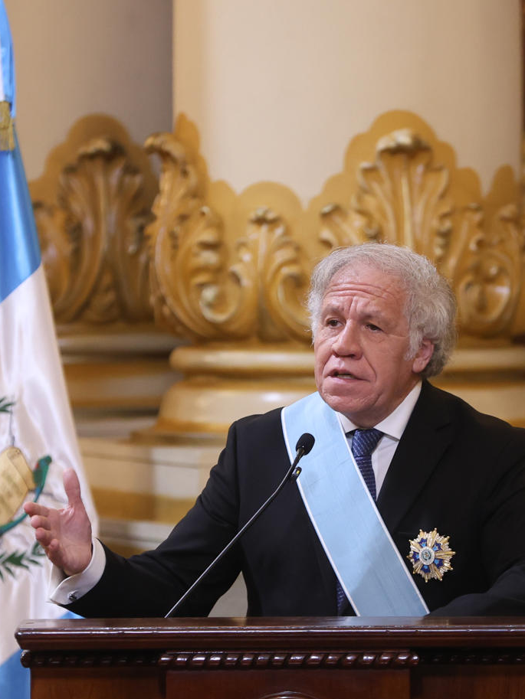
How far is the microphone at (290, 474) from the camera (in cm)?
651.2
